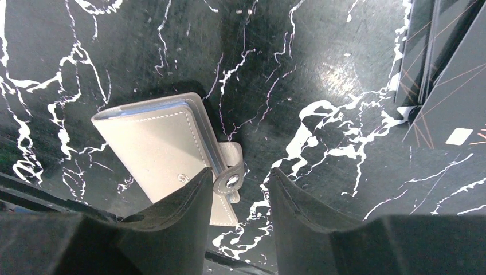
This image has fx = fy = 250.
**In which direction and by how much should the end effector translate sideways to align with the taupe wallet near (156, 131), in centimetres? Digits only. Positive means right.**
-5.1

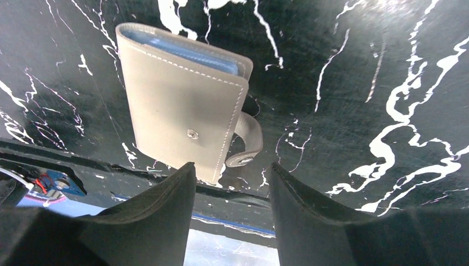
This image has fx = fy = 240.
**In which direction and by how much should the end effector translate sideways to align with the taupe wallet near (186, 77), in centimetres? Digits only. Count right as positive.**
-2.4

